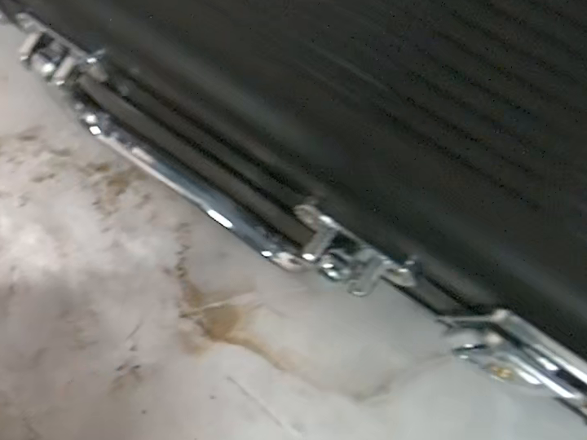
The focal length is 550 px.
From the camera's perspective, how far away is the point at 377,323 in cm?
20.0

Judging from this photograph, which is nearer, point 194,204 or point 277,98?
point 277,98

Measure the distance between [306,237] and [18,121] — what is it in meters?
0.115

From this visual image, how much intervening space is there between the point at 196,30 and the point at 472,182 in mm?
72

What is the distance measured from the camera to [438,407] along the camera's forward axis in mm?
197

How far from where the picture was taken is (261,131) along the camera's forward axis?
147 millimetres

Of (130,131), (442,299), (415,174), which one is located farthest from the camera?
(130,131)

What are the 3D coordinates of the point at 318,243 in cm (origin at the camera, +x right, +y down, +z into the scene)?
(0.5, 0.6, 16.0)

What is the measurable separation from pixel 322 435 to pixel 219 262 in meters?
0.064

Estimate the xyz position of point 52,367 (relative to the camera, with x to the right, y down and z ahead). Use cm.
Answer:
(-8.5, 5.0, 18.4)

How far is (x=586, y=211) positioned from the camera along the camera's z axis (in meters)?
0.147

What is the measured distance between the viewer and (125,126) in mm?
194

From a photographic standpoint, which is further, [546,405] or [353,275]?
[546,405]

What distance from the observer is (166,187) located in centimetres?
20.1

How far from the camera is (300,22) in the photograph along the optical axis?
149mm

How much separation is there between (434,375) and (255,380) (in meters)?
0.055

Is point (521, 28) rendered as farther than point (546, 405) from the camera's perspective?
No

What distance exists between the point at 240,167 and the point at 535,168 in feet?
0.229

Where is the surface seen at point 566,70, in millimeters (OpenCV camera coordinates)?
(53, -28, 152)

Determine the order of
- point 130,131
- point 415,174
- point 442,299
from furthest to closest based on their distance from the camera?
point 130,131 → point 442,299 → point 415,174

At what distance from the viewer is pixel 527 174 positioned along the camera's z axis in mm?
148

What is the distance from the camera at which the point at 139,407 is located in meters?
0.186
